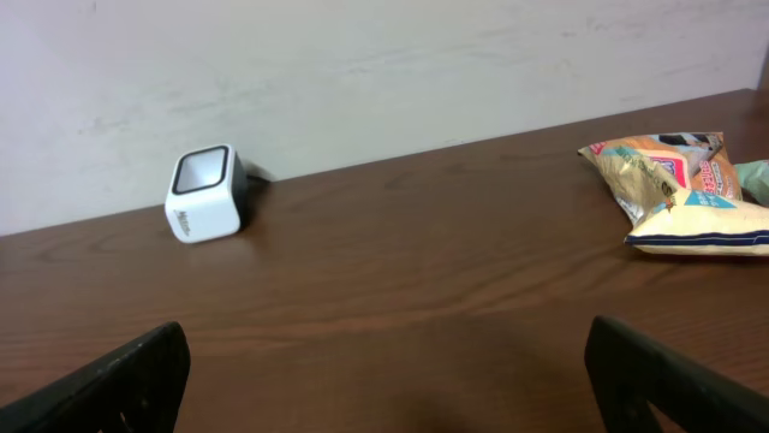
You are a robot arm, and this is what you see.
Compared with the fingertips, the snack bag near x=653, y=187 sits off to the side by 24.0 cm to the right.
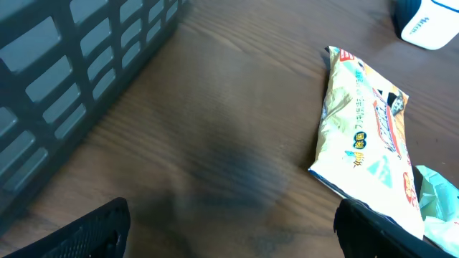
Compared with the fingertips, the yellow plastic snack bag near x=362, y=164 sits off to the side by 11.5 cm to the right.
